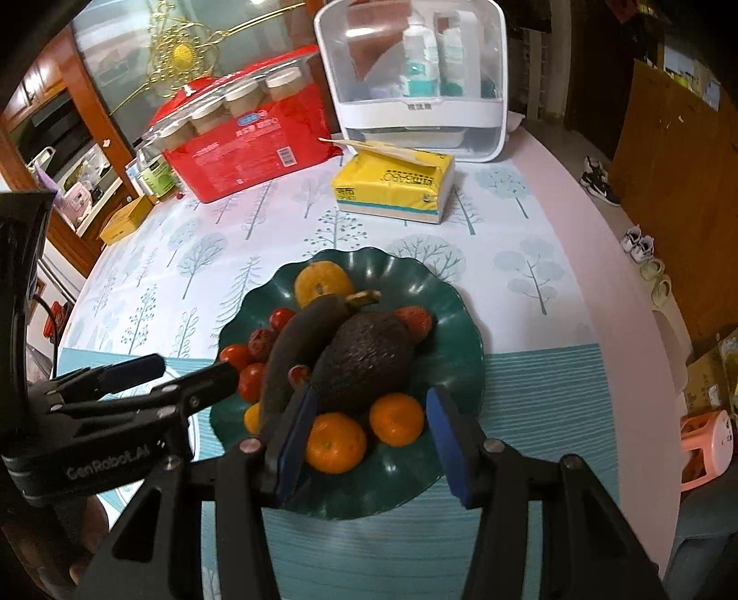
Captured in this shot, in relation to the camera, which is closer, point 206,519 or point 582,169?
point 206,519

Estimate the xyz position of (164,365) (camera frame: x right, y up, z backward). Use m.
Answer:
(-0.155, -0.036, -0.169)

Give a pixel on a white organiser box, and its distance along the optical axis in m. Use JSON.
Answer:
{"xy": [415, 79], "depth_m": 0.276}

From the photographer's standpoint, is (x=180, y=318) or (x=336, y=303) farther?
(x=180, y=318)

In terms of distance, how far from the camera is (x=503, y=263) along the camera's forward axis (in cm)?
26.7

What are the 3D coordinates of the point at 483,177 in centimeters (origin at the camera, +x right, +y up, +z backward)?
(16.2, 20.1, -34.6)

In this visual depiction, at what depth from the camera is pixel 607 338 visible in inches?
8.00

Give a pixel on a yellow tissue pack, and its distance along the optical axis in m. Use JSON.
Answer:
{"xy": [391, 184], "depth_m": 0.286}

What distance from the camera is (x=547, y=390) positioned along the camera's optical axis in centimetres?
19.7

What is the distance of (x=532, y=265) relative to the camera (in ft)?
0.85

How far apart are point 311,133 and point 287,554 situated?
0.54 m

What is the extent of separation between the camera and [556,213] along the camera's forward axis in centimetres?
29.2

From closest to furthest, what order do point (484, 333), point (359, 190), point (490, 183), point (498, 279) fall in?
point (484, 333) < point (498, 279) < point (359, 190) < point (490, 183)

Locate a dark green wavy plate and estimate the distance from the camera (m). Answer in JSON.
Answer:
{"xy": [466, 355], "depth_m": 0.204}

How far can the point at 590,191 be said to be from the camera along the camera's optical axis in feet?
4.28

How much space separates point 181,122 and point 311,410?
0.49m

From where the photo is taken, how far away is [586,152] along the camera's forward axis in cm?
156.8

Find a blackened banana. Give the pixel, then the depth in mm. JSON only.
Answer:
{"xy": [299, 342], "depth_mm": 190}

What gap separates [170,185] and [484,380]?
756 mm

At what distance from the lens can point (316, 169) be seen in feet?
1.41

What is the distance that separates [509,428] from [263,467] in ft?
0.62

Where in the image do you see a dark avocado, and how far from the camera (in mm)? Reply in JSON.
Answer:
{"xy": [364, 360], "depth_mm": 180}
